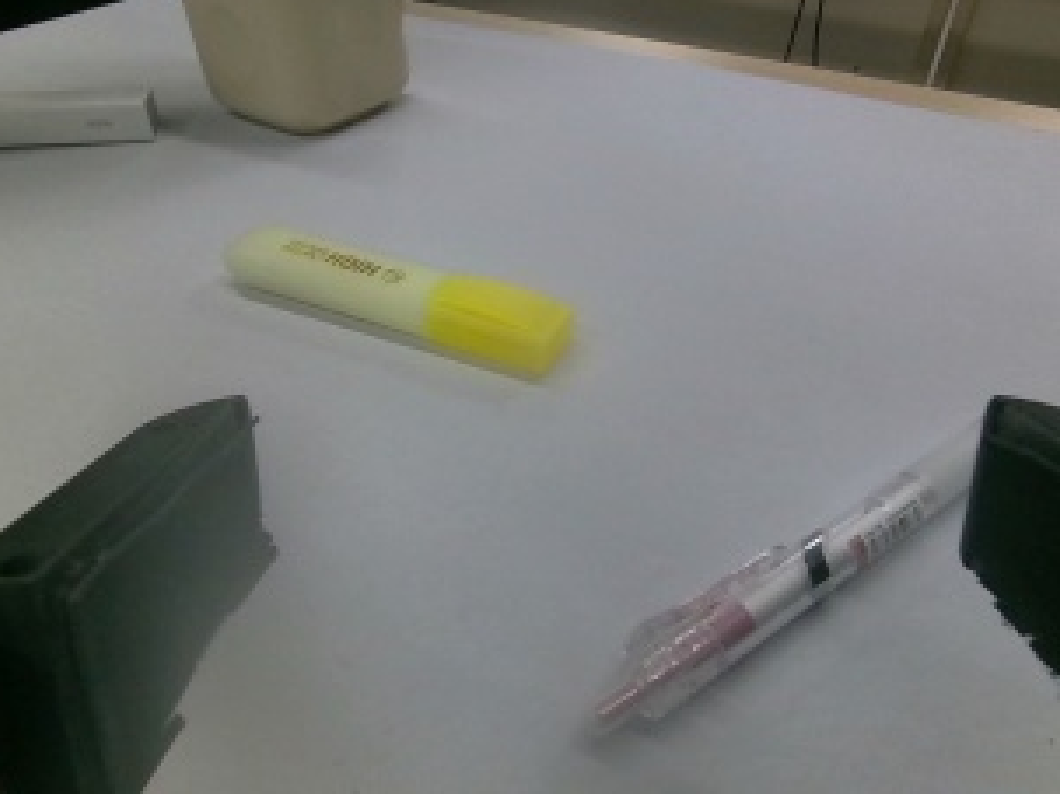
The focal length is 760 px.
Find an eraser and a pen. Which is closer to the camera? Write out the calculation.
Eraser: pixel (43, 117), depth ≈ 34.0 cm
Pen: pixel (792, 575), depth ≈ 15.9 cm
Compare the depths: 15.9 < 34.0
Closer to the camera: pen
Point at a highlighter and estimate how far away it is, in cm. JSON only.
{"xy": [397, 302], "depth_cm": 23.1}
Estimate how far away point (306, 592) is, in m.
0.166
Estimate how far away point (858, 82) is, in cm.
47.9
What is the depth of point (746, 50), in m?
1.464
